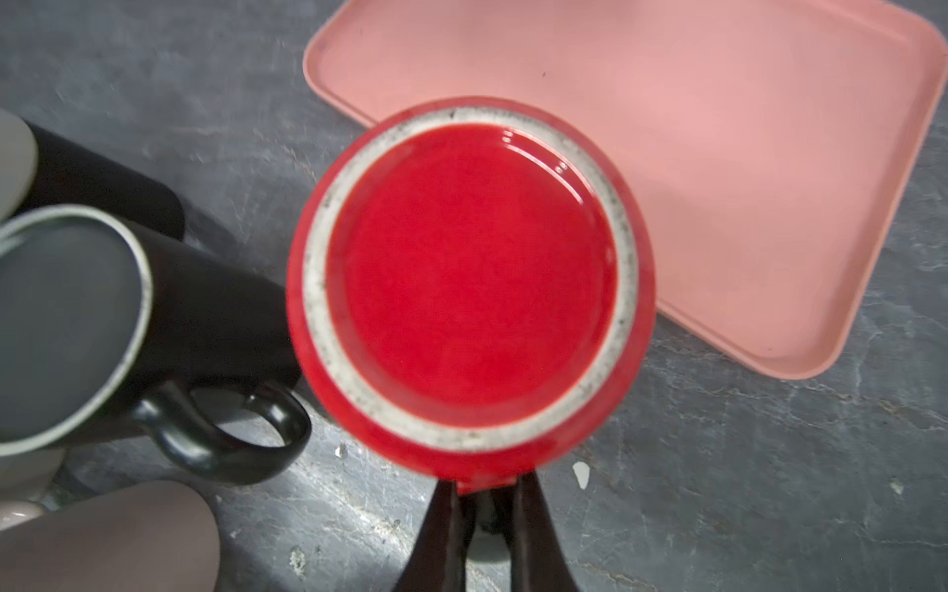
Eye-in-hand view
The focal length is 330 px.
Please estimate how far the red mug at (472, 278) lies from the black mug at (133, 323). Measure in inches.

Estimated: 4.8 inches.

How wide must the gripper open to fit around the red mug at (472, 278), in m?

Close to 0.077 metres.

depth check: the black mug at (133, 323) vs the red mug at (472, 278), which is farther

the black mug

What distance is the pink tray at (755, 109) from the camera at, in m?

I'd say 0.228 metres.

